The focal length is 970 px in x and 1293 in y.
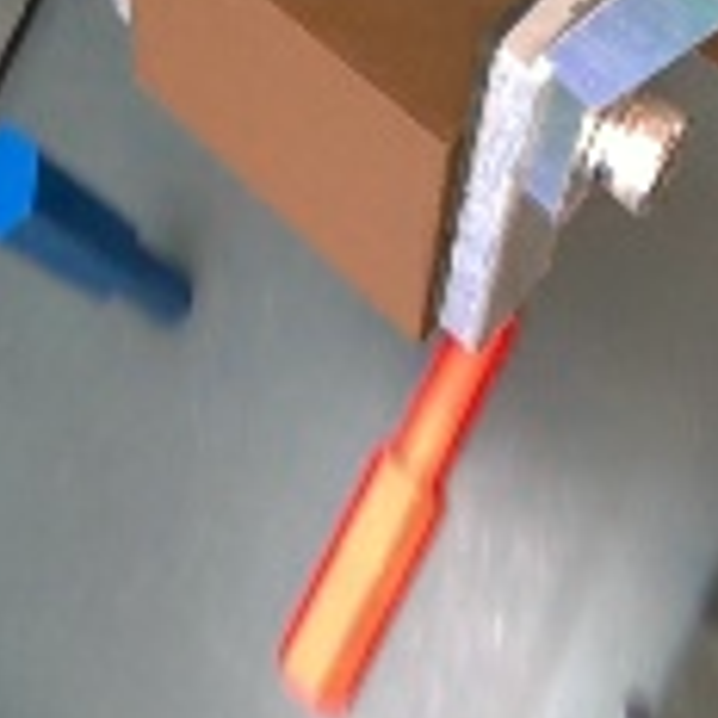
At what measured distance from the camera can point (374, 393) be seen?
0.987 feet

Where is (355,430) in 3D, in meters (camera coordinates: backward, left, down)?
(-0.301, 0.002, 0.016)

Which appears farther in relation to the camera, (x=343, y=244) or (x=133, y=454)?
(x=133, y=454)

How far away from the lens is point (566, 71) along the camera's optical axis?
4.33 inches

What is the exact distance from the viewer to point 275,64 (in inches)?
5.43

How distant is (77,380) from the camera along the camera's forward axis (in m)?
0.33

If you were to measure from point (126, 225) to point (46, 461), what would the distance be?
89 mm

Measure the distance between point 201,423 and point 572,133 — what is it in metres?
0.22

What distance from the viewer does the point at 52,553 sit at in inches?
12.65

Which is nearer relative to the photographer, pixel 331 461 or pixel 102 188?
pixel 331 461

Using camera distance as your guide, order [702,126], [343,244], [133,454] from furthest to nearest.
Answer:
[133,454]
[702,126]
[343,244]

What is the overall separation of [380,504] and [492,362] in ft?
0.14

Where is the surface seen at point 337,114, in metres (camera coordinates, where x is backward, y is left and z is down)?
(-0.133, 0.003, -0.025)

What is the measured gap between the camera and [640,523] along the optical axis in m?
0.28

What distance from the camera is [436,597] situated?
0.29 meters

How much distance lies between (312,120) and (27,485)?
22.6 centimetres

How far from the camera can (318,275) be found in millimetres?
310

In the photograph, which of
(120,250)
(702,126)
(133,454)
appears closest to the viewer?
(120,250)

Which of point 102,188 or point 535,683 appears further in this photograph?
point 102,188

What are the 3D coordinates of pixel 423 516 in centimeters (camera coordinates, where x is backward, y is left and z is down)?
(-27.8, -1.8, 3.3)

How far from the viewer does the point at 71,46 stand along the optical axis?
1.134 feet

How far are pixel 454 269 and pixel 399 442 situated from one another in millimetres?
147

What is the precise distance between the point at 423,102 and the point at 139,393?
21.5 cm
